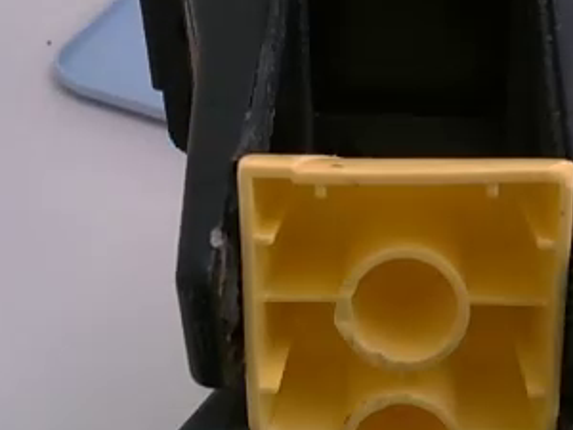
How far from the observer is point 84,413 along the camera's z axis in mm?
349

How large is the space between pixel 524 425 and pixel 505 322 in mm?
11

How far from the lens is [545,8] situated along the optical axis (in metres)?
0.088

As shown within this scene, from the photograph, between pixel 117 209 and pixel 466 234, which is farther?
pixel 117 209

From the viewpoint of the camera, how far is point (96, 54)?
56.4cm

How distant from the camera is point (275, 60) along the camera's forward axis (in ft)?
0.287

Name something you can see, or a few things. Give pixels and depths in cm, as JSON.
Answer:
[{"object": "block", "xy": [407, 369], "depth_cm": 7.6}]

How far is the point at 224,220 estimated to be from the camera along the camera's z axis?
0.074 m

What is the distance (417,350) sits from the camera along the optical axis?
0.248ft

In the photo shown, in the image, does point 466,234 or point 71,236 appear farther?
point 71,236

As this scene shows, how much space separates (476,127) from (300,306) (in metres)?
0.076

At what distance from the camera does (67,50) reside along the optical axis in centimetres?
55.1

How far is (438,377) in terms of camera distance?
7.9 cm

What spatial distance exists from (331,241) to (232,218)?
0.010 meters

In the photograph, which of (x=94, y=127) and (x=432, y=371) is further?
(x=94, y=127)

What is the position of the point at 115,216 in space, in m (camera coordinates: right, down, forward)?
(-0.096, 0.000, 0.448)

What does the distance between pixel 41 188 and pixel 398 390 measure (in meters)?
0.404

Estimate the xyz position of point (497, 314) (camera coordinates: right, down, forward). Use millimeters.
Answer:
(22, 10, 76)
